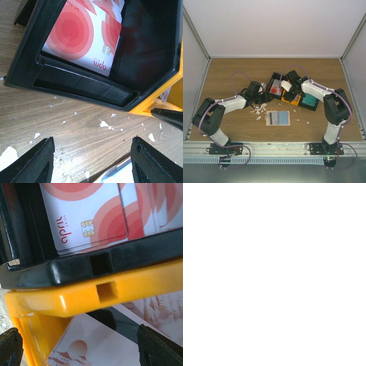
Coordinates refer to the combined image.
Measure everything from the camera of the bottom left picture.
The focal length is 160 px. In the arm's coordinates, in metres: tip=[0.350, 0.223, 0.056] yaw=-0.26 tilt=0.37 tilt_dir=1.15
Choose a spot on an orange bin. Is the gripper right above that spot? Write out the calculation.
Orange bin: pixel (70, 299)
Where the gripper would land: (79, 335)
Error right in the picture ≈ -0.005 m
Error up in the picture ≈ 0.031 m
Picture right, in the arm's axes = (cos(yaw), sin(yaw)) = (cos(-0.26), sin(-0.26)) = (0.966, -0.257)
Picture up, in the arm's axes = (-sin(yaw), cos(yaw)) = (0.257, 0.966)
Move = error right × picture right + error up × picture up = -0.005 × (0.966, -0.257) + 0.031 × (0.257, 0.966) = (0.003, 0.031) m
Target = tip + move = (0.350, 0.223) + (0.003, 0.031) = (0.353, 0.254) m
Distance to move = √(0.003² + 0.031²) = 0.031 m
Lined up (within 0.02 m)? 0.031 ≥ 0.02, so no
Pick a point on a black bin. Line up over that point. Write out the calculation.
Black bin: pixel (70, 270)
Where the gripper would land: (79, 335)
Error right in the picture ≈ -0.005 m
Error up in the picture ≈ 0.040 m
Picture right, in the arm's axes = (cos(yaw), sin(yaw)) = (cos(-0.26), sin(-0.26)) = (0.966, -0.257)
Picture up, in the arm's axes = (-sin(yaw), cos(yaw)) = (0.257, 0.966)
Move = error right × picture right + error up × picture up = -0.005 × (0.966, -0.257) + 0.040 × (0.257, 0.966) = (0.005, 0.040) m
Target = tip + move = (0.350, 0.223) + (0.005, 0.040) = (0.355, 0.263) m
Distance to move = √(0.005² + 0.040²) = 0.040 m
Lined up already (within 0.02 m)? 0.040 ≥ 0.02, so no
